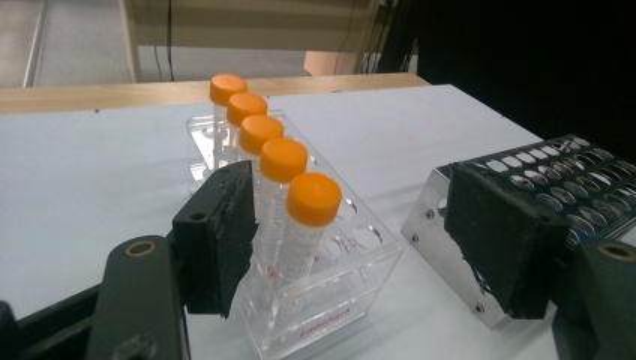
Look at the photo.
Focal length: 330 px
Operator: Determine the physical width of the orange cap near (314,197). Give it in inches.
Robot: ~0.7 inches.
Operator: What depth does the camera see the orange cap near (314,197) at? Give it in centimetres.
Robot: ~12.3 centimetres.
